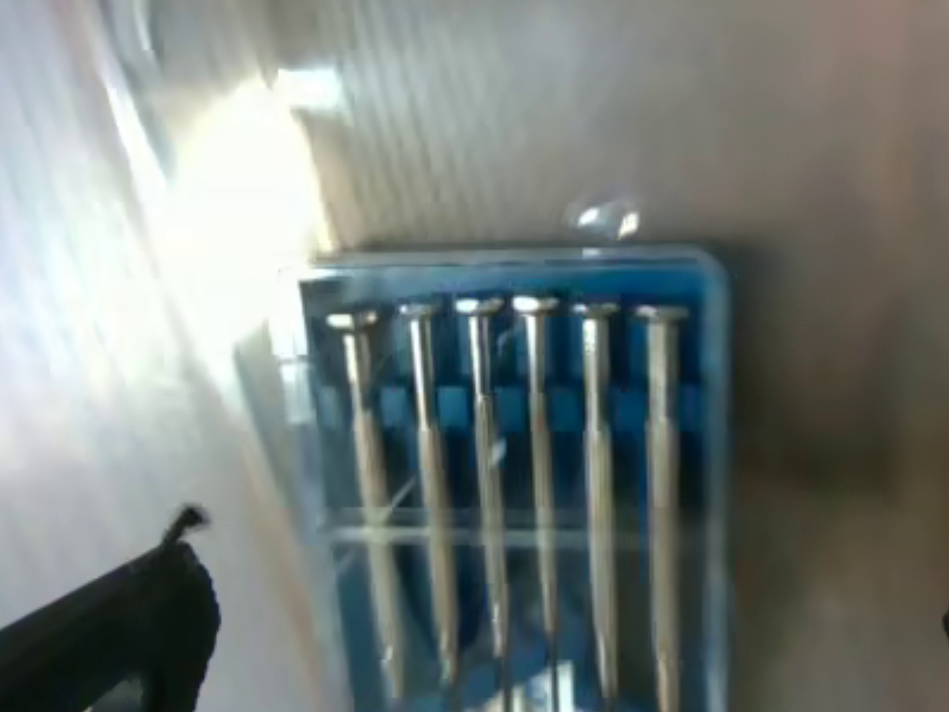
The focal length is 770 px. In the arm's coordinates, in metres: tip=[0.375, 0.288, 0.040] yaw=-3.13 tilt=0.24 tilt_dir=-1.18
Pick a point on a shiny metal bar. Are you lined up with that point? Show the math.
Shiny metal bar: at (595, 313)
Where the gripper would land: (598, 471)
Gap right in the image: about -0.001 m
Gap up in the image: about 0.029 m
Image right, in the arm's axes = (cos(yaw), sin(yaw)) = (cos(-3.13), sin(-3.13)) = (-1.000, -0.012)
Image up, in the arm's axes = (-sin(yaw), cos(yaw)) = (0.012, -1.000)
Move = gap right * image right + gap up * image up = -0.001 * (-1.000, -0.012) + 0.029 * (0.012, -1.000) = (0.001, -0.029) m
Goal = tip + move = (0.375, 0.288) + (0.001, -0.029) = (0.376, 0.259) m
Length of the move = sqrt(0.001^2 + (-0.029)^2) = 0.029 m
Lined up (within 0.02 m)? 0.029 >= 0.02, so no
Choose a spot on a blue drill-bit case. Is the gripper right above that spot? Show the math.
Blue drill-bit case: at (655, 275)
Where the gripper would land: (598, 471)
Gap right in the image: about 0.008 m
Gap up in the image: about 0.035 m
Image right, in the arm's axes = (cos(yaw), sin(yaw)) = (cos(-3.13), sin(-3.13)) = (-1.000, -0.012)
Image up, in the arm's axes = (-sin(yaw), cos(yaw)) = (0.012, -1.000)
Move = gap right * image right + gap up * image up = 0.008 * (-1.000, -0.012) + 0.035 * (0.012, -1.000) = (-0.008, -0.035) m
Goal = tip + move = (0.375, 0.288) + (-0.008, -0.035) = (0.367, 0.253) m
Length of the move = sqrt((-0.008)^2 + (-0.035)^2) = 0.036 m
Lined up (within 0.02 m)? 0.036 >= 0.02, so no
